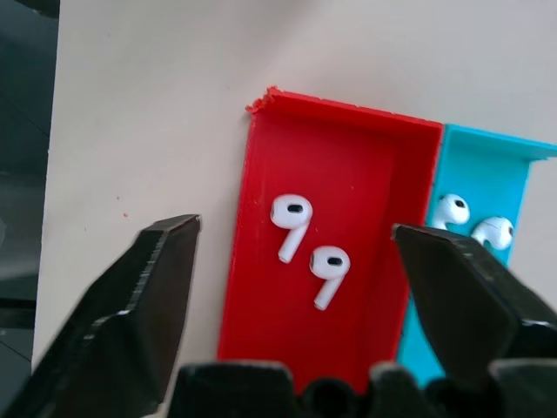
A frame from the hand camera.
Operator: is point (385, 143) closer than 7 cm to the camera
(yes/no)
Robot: no
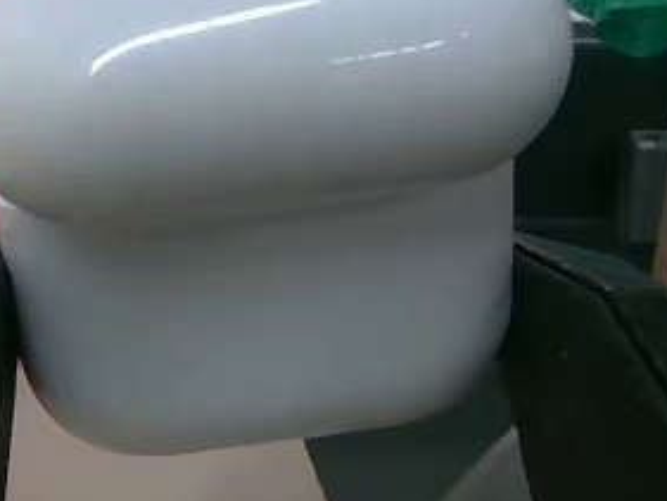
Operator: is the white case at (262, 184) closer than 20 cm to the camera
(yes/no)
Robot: yes
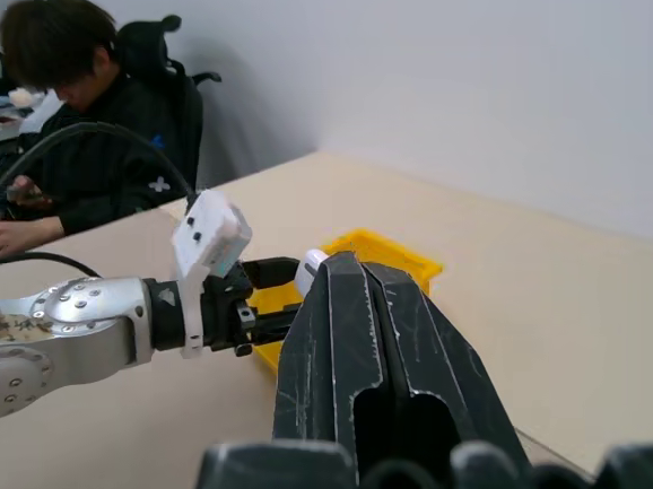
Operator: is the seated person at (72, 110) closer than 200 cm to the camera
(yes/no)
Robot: yes
